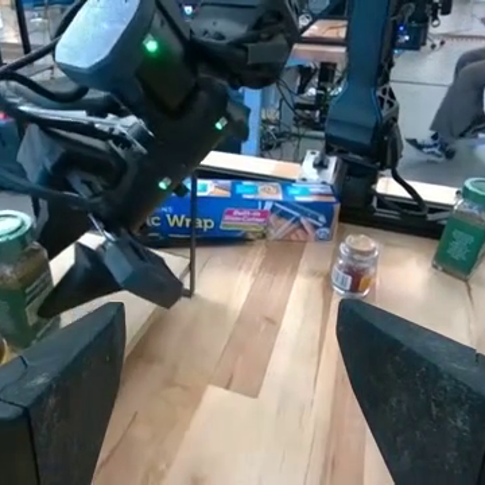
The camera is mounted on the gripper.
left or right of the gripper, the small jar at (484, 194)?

right

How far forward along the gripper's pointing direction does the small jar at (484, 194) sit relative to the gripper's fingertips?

340 millimeters

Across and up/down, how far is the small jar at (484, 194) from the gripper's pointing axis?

288 millimeters to the right / 47 millimeters down

